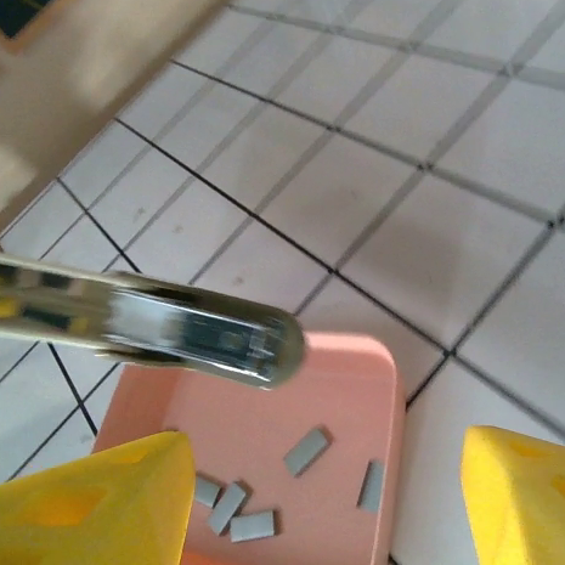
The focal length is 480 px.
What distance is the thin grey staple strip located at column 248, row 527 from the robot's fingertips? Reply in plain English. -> The gap between the jaw tips and the thin grey staple strip located at column 248, row 527 is about 20.2 centimeters.
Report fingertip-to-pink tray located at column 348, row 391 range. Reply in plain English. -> From the fingertips, the distance to the pink tray comes to 19.2 centimeters.
